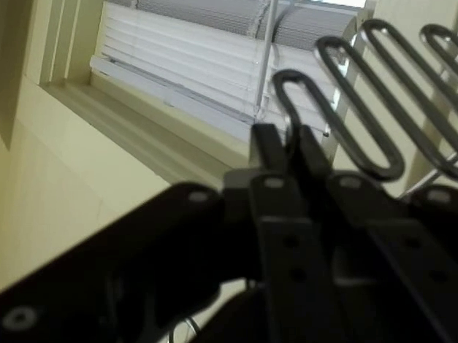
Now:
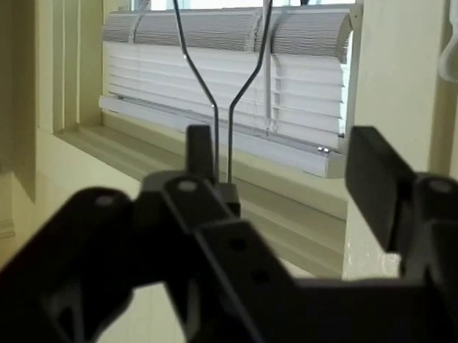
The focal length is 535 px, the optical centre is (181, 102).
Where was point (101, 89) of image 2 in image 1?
[94, 49]
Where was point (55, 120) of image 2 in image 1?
[43, 72]
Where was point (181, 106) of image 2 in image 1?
[173, 80]
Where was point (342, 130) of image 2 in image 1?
[328, 129]
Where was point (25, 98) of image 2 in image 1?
[15, 45]
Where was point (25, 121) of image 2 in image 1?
[12, 68]
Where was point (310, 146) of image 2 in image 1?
hidden
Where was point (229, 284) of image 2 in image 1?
on the gripper
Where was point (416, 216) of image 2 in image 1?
on the gripper
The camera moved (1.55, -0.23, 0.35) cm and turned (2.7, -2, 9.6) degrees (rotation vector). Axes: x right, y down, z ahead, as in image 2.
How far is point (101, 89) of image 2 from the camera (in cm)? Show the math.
Match in image 1: (94, 49)
Lens distortion: small
Without the rotation = (94, 49) rotated by (-2.7, 2, -9.6) degrees = (108, 88)
Parallax in x = 108 - 101 = 7 px, too small to triangulate
Depth ≈ 130.9 cm
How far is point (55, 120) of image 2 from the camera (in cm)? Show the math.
Match in image 1: (43, 72)
Lens distortion: small
Without the rotation = (43, 72) rotated by (-2.7, 2, -9.6) degrees = (62, 119)
Parallax in x = 62 - 55 = 7 px, too small to triangulate
Depth ≈ 130.7 cm
